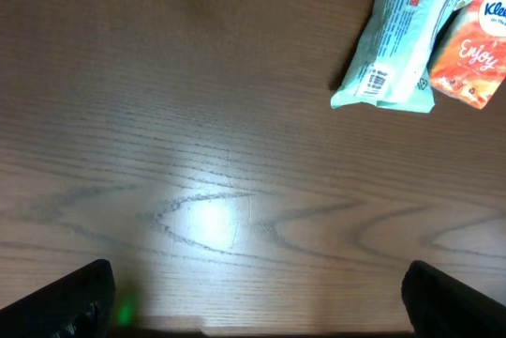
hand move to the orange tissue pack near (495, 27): Right: 18 centimetres, up: 7 centimetres and forward: 17 centimetres
